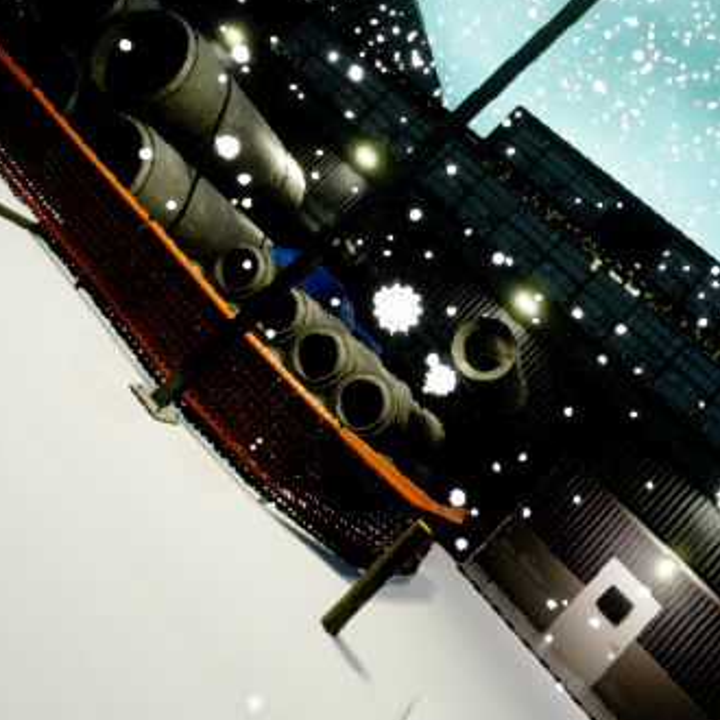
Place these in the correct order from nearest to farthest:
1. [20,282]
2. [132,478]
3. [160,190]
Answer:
[132,478] < [20,282] < [160,190]

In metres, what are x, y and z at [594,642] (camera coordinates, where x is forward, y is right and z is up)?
(16.78, 5.58, -6.49)

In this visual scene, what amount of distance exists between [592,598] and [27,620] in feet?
50.1

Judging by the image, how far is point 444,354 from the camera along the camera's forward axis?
1708 cm

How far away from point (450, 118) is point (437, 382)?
17.0 ft

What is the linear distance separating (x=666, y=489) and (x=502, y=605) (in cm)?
440

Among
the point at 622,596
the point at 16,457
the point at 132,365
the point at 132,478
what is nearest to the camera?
the point at 16,457

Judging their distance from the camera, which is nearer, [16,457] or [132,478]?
[16,457]

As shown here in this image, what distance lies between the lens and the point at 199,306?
28.6 ft

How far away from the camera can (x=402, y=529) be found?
9639 mm

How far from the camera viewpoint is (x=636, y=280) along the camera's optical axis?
16.0 m

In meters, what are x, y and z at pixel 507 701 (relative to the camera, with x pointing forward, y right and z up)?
(10.43, 2.16, -4.74)

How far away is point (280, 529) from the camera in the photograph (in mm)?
8395

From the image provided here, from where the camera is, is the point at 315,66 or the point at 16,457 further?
the point at 315,66

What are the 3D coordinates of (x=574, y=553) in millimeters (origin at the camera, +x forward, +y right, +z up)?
(17205, 5309, -4587)

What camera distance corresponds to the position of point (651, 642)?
1641cm

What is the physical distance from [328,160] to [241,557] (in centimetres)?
1395

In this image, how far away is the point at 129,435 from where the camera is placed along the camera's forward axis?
7042 millimetres

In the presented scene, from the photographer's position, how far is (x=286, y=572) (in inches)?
296

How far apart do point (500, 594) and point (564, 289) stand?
7.33 metres

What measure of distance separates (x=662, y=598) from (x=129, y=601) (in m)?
14.8

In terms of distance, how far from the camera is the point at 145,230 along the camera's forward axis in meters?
9.10
